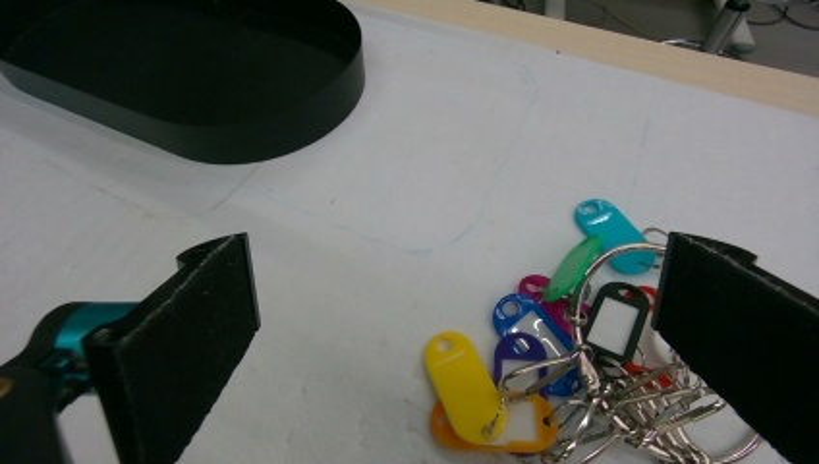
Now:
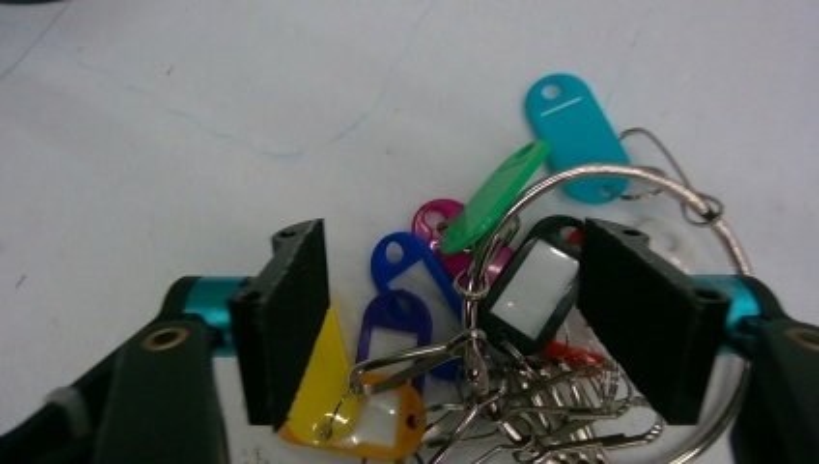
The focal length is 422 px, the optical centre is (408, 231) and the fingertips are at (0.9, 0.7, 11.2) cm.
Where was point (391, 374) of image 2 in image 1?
[526, 386]
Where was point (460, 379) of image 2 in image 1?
[575, 392]
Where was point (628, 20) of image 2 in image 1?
[627, 169]
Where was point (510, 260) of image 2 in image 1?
[590, 309]
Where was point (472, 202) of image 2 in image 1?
[557, 273]
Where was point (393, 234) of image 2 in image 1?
[507, 296]
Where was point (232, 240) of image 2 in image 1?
[388, 308]
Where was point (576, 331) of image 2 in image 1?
[648, 355]
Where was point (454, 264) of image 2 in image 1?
[556, 309]
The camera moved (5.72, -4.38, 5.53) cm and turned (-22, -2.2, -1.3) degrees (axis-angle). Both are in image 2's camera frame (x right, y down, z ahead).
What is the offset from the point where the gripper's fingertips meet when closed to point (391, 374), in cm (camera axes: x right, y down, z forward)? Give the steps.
In image 1: (526, 386)
Lens distortion: small
With the camera's turn undone = (526, 386) rotated by (22, 2.2, 1.3) degrees = (534, 221)
Shift in y = 221 - 374 = -153 px
Pixels from centre = 221 - 231 = -10 px
Depth = (focal length * move down - pixels from centre * move ahead) / shift = (422 * (-4.38) - (-10) * 5.53) / (-153) = (-1848.36 - (-55.3)) / (-153) = -1793.06 / (-153) = 11.7 cm
Right of the camera = (x - centre x) * depth / focal length = (391 - 408) * 11.7 / 422 = -0.5 cm
Down from the camera = (y - centre y) * depth / focal length = (374 - 231) * 11.7 / 422 = 4.0 cm
From the fingertips = (right, down, depth) - fingertips = (-0.5, 4.0, 11.7) - (0.9, 0.7, 11.2) = (-1.4, 3.3, 0.5) cm
Would closing now pinch that exact spot? no
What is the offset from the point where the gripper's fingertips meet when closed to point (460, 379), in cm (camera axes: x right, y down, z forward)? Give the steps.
In image 1: (575, 392)
Lens distortion: small
With the camera's turn undone = (575, 392) rotated by (22, 2.2, 1.3) degrees = (580, 227)
Shift in y = 227 - 379 = -152 px
Pixels from centre = 227 - 231 = -4 px
Depth = (focal length * move down - pixels from centre * move ahead) / shift = (422 * (-4.38) - (-4) * 5.53) / (-152) = (-1848.36 - (-22.12)) / (-152) = -1826.24 / (-152) = 12.0 cm
Right of the camera = (x - centre x) * depth / focal length = (460 - 408) * 12.0 / 422 = 1.5 cm
Down from the camera = (y - centre y) * depth / focal length = (379 - 231) * 12.0 / 422 = 4.2 cm
From the fingertips = (right, down, depth) - fingertips = (1.5, 4.2, 12.0) - (0.9, 0.7, 11.2) = (0.6, 3.5, 0.8) cm
Would closing now pinch that exact spot? no
